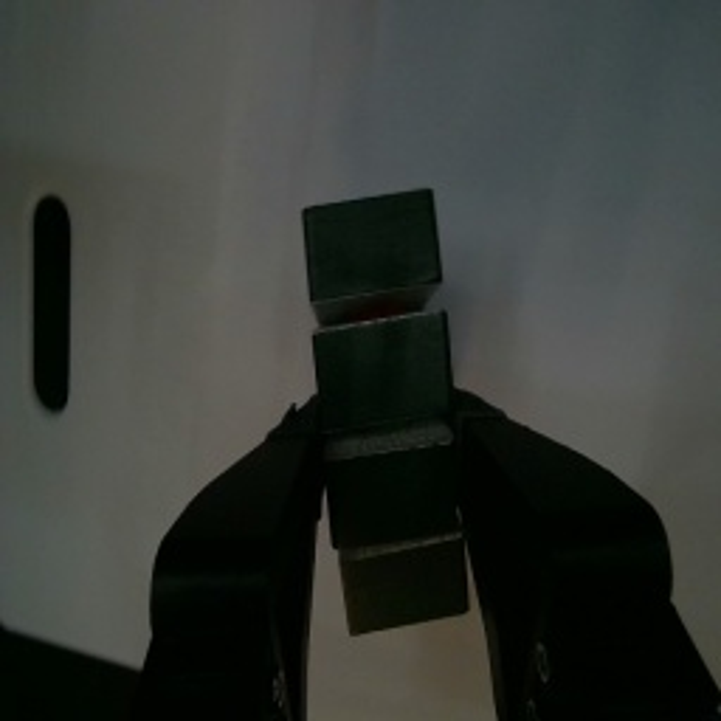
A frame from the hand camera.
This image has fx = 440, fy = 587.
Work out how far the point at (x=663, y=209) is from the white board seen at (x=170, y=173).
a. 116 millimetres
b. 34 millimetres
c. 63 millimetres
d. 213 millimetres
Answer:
d
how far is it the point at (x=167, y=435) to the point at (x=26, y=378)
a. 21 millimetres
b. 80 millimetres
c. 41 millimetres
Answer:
b
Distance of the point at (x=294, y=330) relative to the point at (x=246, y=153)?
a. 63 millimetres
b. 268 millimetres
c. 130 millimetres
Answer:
a
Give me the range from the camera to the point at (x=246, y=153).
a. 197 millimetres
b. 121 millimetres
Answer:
a
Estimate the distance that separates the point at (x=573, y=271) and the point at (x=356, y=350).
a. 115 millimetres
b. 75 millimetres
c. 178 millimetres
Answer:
a
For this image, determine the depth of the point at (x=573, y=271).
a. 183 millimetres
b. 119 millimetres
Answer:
a
